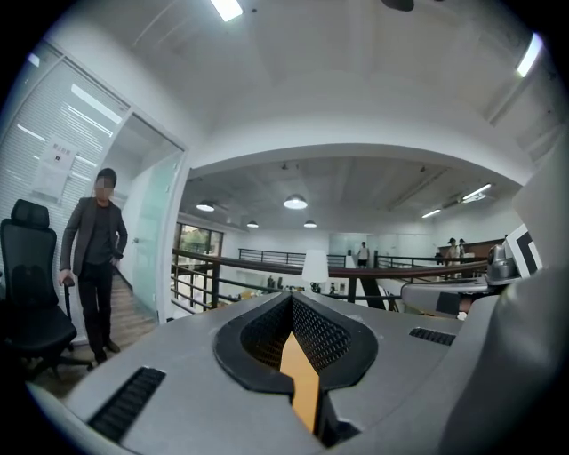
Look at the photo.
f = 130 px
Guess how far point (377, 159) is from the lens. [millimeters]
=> Depth: 2842 mm.
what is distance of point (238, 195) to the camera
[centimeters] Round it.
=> 503 cm from the camera.
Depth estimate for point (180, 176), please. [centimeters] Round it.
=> Around 144 cm.
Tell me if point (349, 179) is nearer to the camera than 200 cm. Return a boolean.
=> False
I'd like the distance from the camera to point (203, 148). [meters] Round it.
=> 1.68 m, roughly.
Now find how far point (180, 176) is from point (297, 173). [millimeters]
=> The distance is about 2948 mm.
